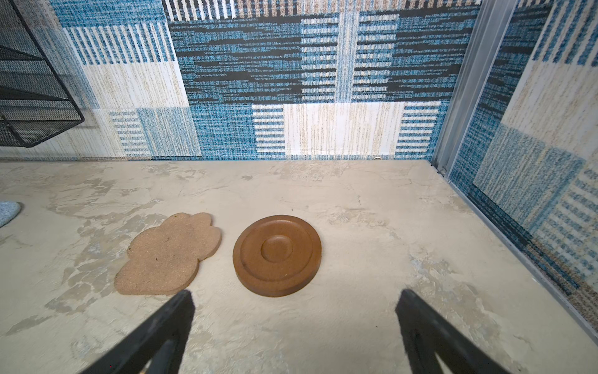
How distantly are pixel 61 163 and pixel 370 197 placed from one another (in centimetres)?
70.0

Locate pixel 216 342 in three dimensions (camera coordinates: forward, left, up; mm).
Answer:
(191, 72, -134)

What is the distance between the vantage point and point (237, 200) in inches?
14.06

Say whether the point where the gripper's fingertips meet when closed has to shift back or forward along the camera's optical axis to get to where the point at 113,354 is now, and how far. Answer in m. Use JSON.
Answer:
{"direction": "back", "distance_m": 0.033}

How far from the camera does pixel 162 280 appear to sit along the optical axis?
0.234 metres

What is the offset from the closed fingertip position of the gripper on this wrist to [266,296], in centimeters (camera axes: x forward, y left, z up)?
(12.7, 2.9, -6.0)

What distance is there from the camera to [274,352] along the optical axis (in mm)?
183

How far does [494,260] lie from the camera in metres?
0.251

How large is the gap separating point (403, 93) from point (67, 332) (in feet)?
1.903

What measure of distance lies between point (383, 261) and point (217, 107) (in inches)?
16.93

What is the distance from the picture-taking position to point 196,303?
0.719 feet

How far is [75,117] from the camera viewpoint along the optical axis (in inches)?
18.36

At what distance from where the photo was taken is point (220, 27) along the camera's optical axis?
393 mm

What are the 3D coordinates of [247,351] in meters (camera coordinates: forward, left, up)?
(0.184, 0.042, -0.137)

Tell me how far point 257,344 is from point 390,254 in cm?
17.7

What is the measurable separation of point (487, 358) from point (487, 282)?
23.5 centimetres

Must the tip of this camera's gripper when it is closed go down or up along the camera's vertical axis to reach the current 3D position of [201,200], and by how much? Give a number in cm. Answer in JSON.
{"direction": "up", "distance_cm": 2.5}

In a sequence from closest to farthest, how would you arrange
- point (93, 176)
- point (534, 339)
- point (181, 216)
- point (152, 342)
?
point (152, 342) < point (534, 339) < point (181, 216) < point (93, 176)

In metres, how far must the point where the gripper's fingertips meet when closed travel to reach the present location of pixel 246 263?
0.165

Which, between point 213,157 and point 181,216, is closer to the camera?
point 181,216

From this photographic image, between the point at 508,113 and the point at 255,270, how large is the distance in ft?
1.437

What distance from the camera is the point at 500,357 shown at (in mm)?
176

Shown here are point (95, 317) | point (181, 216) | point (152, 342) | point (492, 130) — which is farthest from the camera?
point (492, 130)

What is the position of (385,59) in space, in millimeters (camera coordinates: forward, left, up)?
(401, -172, 224)

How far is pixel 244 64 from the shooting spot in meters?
0.422

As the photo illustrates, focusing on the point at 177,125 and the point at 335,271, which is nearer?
the point at 335,271
